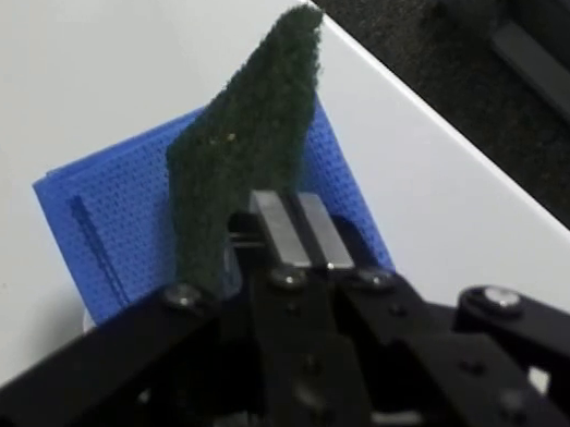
I need the actual distance from point (207,317) to the blue cloth located at (110,220), not the on-screen one.
Approximately 8.4 inches
What depth would a depth sensor at the camera report for the blue cloth located at (110,220)?
Approximately 12.7 inches
Estimate the distance from the camera to point (110,267).
Approximately 12.9 inches
Identify the one closer to the camera: point (286,245) or point (17,105).
Point (286,245)
What depth would a depth sensor at the camera report for point (393,187)?
Approximately 14.4 inches
What's the depth of point (207,317) in this frame?
Approximately 4.6 inches
